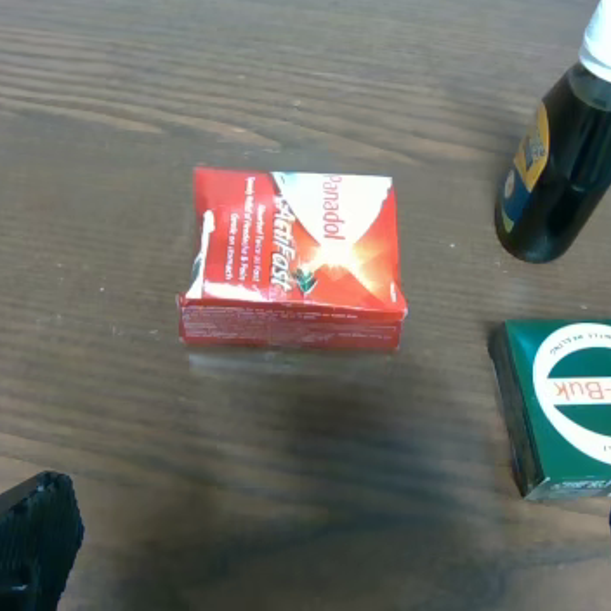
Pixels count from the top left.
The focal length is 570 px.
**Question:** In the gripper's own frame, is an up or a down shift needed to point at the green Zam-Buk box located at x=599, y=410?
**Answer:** Down.

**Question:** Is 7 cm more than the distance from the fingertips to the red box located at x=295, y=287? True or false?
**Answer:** False.

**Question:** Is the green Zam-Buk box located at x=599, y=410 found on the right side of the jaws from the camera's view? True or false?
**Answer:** True.

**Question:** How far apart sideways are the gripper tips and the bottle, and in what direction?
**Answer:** Right by 9.4 cm.

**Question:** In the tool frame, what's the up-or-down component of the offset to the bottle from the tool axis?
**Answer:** Up by 2.5 cm.

